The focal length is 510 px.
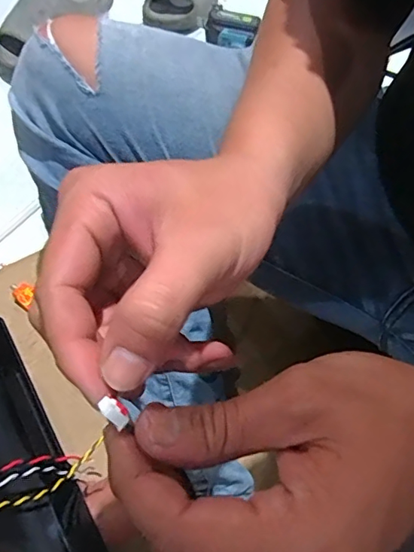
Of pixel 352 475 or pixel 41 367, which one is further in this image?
pixel 41 367

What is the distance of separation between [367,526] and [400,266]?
29.1 centimetres

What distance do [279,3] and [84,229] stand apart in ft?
0.794

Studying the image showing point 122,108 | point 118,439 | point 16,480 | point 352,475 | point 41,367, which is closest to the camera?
point 352,475

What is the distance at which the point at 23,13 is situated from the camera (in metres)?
0.906

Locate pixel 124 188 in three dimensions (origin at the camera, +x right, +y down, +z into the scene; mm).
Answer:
(-31, -34, 200)

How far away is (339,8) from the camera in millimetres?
332

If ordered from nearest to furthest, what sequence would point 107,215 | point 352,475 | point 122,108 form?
point 352,475, point 107,215, point 122,108

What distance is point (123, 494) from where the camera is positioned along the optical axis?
0.163 m

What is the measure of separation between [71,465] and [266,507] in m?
0.364

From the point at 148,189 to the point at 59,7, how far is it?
0.884 meters

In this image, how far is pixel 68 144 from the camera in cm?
47.7

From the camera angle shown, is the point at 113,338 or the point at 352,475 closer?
the point at 352,475

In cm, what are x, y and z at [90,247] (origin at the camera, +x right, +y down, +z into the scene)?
(-4.3, -1.1, 19.3)

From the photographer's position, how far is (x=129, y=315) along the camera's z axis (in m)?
0.174

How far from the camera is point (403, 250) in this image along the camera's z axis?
1.303ft

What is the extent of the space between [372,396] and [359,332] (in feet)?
1.051

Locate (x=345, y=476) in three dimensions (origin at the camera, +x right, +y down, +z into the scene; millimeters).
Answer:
(42, 61, 150)

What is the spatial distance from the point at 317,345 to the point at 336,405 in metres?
0.344

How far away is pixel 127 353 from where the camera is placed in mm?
179

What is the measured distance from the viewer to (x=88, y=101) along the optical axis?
46.7 cm

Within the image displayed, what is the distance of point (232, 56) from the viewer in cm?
47.0
